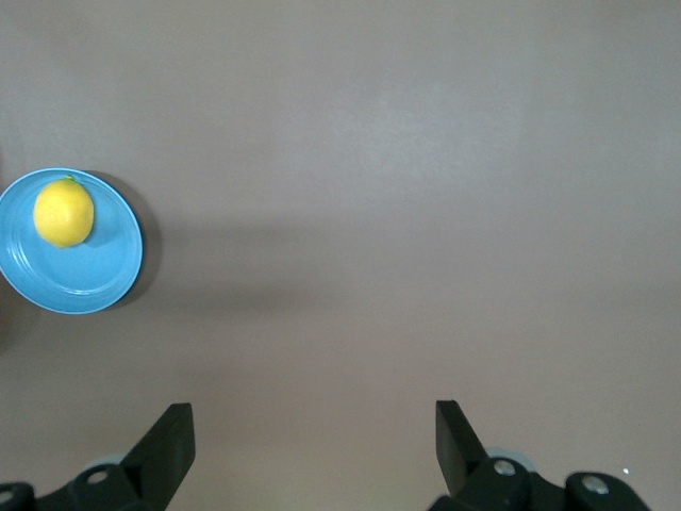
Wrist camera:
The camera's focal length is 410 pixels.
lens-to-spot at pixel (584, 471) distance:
66 cm
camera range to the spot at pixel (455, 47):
53 cm
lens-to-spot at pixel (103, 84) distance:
53 cm
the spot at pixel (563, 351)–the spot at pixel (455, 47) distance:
46 cm
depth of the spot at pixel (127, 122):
54 cm
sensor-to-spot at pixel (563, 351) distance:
62 cm
